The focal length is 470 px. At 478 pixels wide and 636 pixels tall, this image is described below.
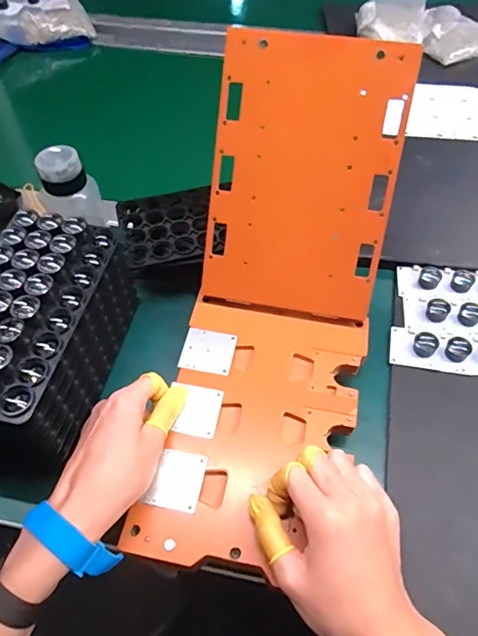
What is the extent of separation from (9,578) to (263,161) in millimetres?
366

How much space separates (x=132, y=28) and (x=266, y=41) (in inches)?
24.14

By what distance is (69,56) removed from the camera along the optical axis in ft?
2.86

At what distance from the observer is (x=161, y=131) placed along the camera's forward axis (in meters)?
0.97

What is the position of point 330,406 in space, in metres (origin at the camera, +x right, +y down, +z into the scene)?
(0.079, 0.076, 0.408)

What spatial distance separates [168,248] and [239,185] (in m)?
0.11

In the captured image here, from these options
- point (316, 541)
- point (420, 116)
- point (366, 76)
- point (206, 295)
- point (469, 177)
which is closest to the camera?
point (316, 541)

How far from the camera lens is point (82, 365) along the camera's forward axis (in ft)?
1.32

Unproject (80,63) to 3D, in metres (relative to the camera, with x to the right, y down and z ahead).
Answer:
(-0.294, -0.473, 0.878)

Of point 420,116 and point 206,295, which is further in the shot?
point 420,116

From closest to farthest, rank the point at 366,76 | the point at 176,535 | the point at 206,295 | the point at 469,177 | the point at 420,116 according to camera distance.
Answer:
the point at 176,535 < the point at 366,76 < the point at 206,295 < the point at 469,177 < the point at 420,116

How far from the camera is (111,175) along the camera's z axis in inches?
41.01

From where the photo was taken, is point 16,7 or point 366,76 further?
point 16,7

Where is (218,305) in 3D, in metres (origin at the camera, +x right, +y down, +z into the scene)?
(-0.020, -0.012, 0.466)

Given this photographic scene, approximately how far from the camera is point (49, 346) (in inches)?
14.26

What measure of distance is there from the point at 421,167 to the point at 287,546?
494 mm

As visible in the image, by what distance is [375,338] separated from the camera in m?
0.47

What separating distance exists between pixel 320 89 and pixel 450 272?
246 millimetres

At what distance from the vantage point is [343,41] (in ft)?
1.27

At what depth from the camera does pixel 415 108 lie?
2.235 feet

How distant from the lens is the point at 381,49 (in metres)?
0.38

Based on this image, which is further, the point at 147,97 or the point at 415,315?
the point at 147,97

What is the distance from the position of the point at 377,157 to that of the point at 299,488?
0.906 ft
